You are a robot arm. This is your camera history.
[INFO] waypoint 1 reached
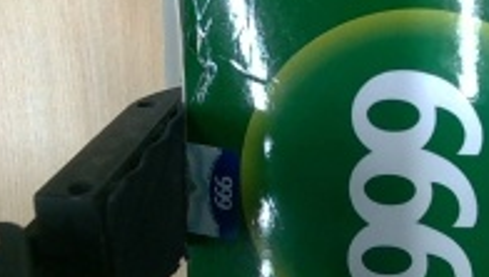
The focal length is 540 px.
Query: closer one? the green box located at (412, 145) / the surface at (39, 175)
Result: The green box located at (412, 145)
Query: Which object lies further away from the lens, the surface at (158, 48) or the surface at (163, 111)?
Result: The surface at (158, 48)
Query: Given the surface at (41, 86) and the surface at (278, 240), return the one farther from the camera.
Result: The surface at (41, 86)
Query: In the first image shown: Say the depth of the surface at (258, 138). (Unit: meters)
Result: 0.085 metres
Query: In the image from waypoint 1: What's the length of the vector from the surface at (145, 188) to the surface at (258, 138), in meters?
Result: 0.018 metres
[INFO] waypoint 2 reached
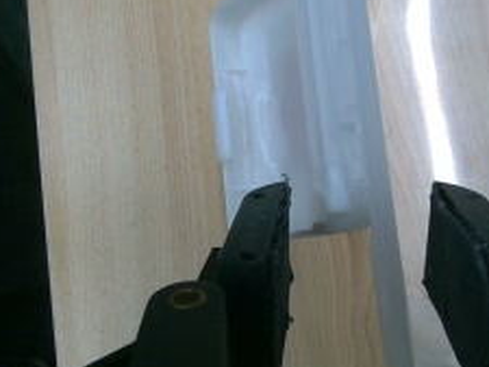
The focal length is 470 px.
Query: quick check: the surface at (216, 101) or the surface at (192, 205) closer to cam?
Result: The surface at (216, 101)
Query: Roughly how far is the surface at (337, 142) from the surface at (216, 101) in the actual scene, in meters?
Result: 0.063 metres
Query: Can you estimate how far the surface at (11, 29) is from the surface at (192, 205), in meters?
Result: 0.180 metres
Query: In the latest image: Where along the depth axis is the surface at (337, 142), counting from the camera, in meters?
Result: 0.086 metres
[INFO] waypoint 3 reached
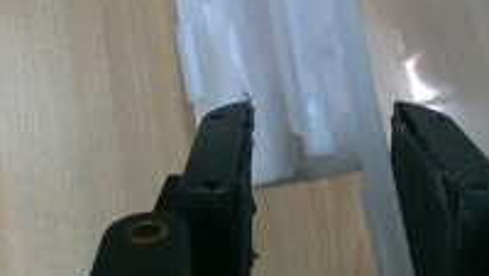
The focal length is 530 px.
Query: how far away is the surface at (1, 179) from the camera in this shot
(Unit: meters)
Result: 0.186 metres
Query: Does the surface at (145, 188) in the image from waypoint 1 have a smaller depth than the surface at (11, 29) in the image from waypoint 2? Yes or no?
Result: Yes
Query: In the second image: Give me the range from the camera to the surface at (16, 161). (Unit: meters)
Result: 0.251 metres
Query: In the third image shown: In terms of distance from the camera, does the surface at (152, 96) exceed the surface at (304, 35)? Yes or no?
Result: Yes
